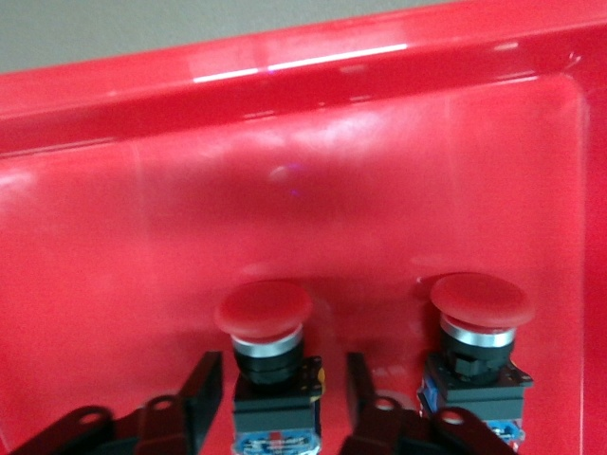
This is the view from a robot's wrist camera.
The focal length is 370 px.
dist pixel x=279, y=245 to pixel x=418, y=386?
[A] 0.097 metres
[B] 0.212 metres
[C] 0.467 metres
[A] 0.097 metres
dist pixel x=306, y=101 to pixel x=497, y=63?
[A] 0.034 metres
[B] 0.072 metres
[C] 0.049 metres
[B] 0.072 metres
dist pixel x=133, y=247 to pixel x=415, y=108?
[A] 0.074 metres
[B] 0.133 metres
[B] 0.133 metres
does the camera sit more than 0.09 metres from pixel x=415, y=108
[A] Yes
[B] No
[A] Yes
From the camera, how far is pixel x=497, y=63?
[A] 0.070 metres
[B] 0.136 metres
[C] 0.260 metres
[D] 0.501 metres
[B] 0.136 metres
